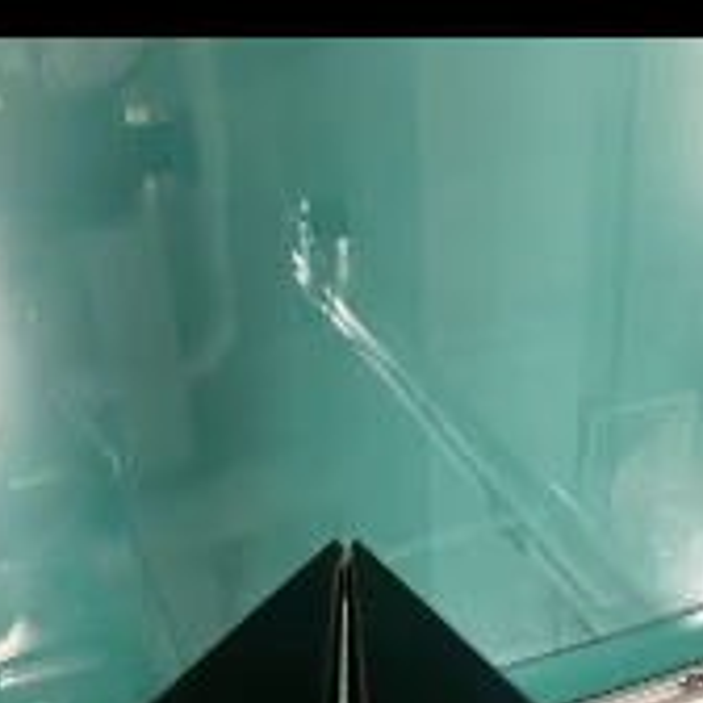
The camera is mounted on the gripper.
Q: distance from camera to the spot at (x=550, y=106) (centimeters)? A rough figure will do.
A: 31 centimeters
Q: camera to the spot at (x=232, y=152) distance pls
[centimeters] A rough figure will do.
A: 28 centimeters
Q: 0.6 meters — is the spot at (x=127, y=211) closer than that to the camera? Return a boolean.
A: True
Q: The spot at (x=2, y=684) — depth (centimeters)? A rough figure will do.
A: 32 centimeters
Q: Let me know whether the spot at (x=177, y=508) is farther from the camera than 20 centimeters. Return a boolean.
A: True
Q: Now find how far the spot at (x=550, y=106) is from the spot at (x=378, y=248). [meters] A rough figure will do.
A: 0.07 meters
